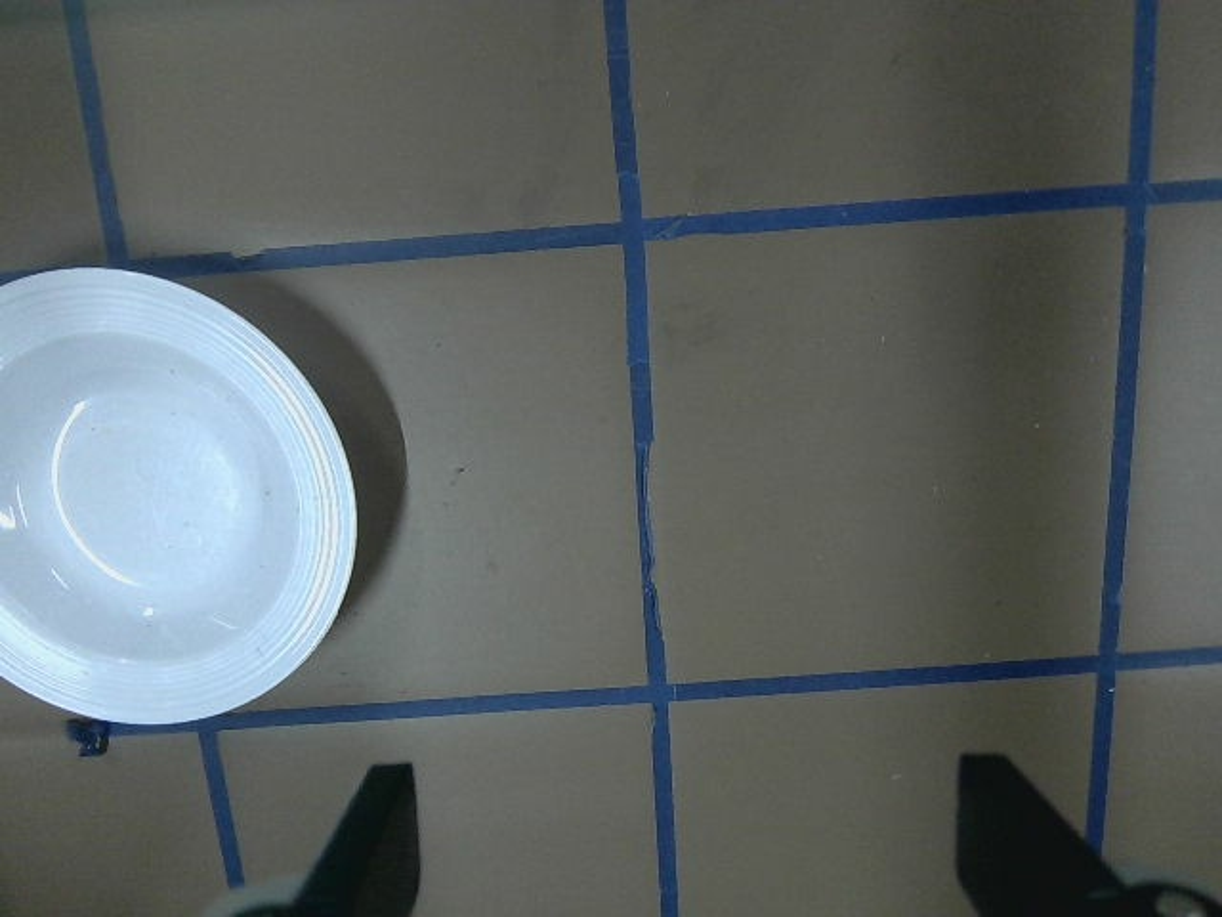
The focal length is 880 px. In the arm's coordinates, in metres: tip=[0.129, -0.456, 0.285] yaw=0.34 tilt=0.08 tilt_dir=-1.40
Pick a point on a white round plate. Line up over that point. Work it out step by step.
White round plate: pixel (163, 522)
Where the gripper would land: (648, 477)
Gap right in the image ≈ -0.242 m
Gap up in the image ≈ -0.016 m
Image right, in the arm's axes = (cos(yaw), sin(yaw)) = (cos(0.34), sin(0.34)) = (0.943, 0.333)
Image up, in the arm's axes = (-sin(yaw), cos(yaw)) = (-0.333, 0.943)
Move = gap right × image right + gap up × image up = -0.242 × (0.943, 0.333) + (-0.016) × (-0.333, 0.943) = (-0.223, -0.096) m
Target = tip + move = (0.129, -0.456) + (-0.223, -0.096) = (-0.094, -0.552) m
Distance to move = √((-0.223)² + (-0.096)²) = 0.243 m
Already lined up (within 0.02 m)? 0.243 ≥ 0.02, so no
